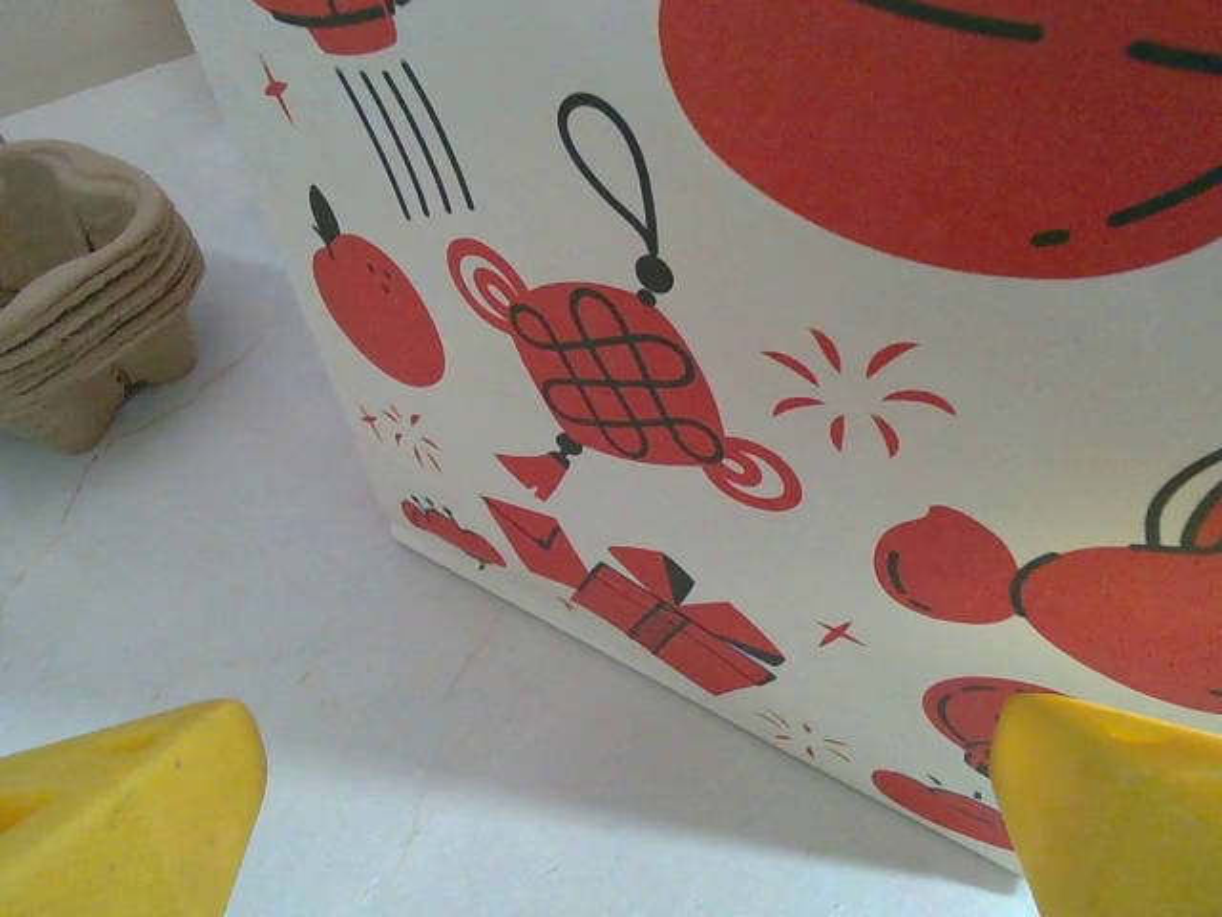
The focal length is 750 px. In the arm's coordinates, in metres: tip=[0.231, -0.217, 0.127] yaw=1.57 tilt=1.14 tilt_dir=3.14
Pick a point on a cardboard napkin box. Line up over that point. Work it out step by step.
Cardboard napkin box: pixel (770, 335)
Going straight down, the gripper lands at: (633, 900)
Offset right in the image ≈ 0.021 m
Offset up in the image ≈ 0.045 m
Image right, in the arm's axes = (cos(yaw), sin(yaw)) = (cos(1.57), sin(1.57)) = (0.001, 1.000)
Image up, in the arm's axes = (-sin(yaw), cos(yaw)) = (-1.000, 0.001)
Move = offset right * image right + offset up * image up = 0.021 * (0.001, 1.000) + 0.045 * (-1.000, 0.001) = (-0.045, 0.021) m
New position = tip + move = (0.231, -0.217) + (-0.045, 0.021) = (0.186, -0.196) m
Distance to move = sqrt((-0.045)^2 + 0.021^2) = 0.050 m
Lined up to begin with (within 0.02 m)? 0.050 >= 0.02, so no
